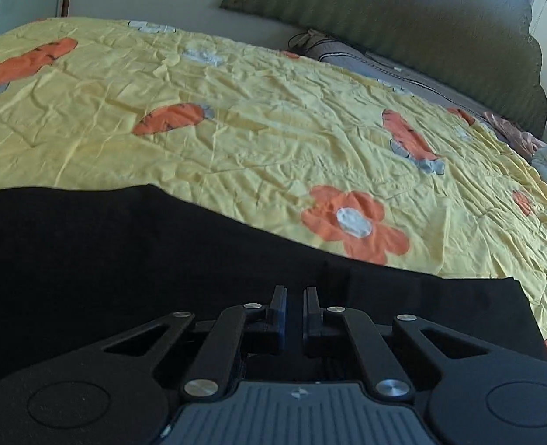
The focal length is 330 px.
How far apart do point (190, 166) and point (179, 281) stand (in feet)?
0.382

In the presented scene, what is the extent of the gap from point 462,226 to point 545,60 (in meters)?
1.987

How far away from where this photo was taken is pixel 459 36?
1194 millimetres

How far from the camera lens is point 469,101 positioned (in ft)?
4.613

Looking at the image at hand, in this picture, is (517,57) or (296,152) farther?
(517,57)

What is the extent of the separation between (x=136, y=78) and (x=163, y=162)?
17.8 centimetres

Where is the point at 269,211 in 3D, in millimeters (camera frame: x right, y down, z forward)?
(-3, -8, 245)

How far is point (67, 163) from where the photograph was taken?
0.695 feet

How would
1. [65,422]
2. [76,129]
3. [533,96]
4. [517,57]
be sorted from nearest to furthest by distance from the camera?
[65,422]
[76,129]
[517,57]
[533,96]

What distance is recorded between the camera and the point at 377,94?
1.976 feet

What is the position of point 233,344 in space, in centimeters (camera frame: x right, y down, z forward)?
(-1.0, 3.1, 7.8)

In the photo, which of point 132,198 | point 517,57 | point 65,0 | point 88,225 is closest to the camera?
point 88,225

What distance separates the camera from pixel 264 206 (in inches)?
9.77

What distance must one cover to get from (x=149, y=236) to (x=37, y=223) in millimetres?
69

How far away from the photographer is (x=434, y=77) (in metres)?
1.359

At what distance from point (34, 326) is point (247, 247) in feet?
0.431

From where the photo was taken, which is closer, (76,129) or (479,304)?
(479,304)

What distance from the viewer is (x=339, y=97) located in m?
0.503

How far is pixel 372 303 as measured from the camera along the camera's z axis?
190 millimetres

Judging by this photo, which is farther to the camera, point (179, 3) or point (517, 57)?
point (517, 57)

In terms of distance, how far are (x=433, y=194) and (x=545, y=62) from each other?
196.6 centimetres

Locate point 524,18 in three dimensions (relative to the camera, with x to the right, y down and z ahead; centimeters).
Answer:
(131.6, -109.8, 108.2)

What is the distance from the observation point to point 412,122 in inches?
21.34
